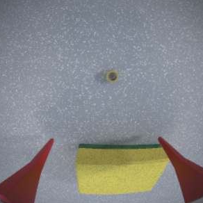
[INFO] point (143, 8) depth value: 79mm
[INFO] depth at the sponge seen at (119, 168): 96mm
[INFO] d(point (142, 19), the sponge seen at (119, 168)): 130mm
